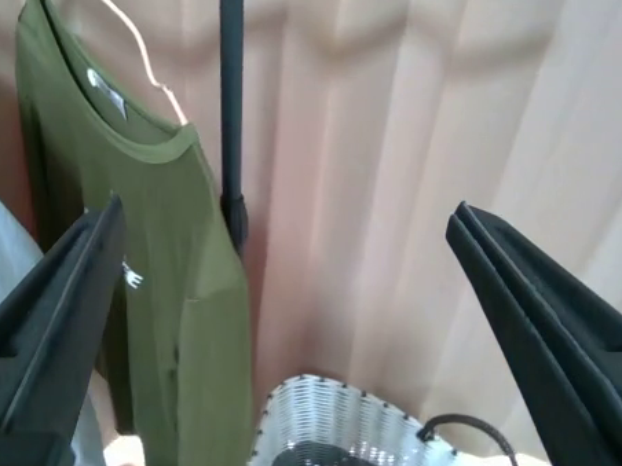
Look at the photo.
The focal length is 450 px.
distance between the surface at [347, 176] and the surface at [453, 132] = 15.6 cm
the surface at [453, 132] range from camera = 64.2 cm
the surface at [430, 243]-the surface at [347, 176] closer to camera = The surface at [347, 176]
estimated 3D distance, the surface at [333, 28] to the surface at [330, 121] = 11.5 cm
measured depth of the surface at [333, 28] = 51.3 cm
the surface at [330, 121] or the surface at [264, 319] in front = The surface at [330, 121]
